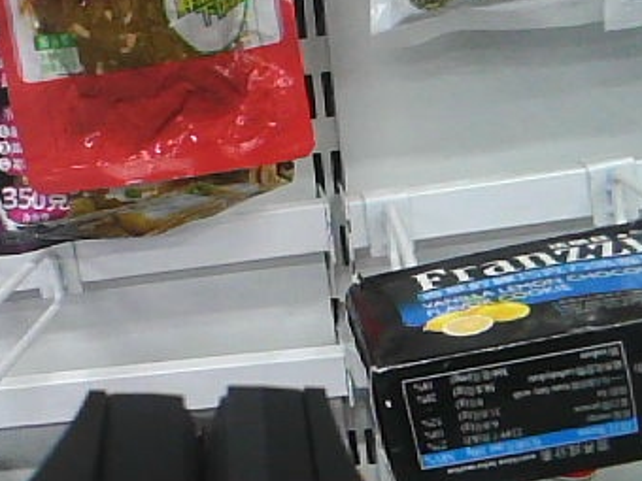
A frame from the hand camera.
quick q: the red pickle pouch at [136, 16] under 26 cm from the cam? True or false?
False.

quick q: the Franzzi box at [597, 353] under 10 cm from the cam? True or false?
False.

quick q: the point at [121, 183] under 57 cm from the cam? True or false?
True.

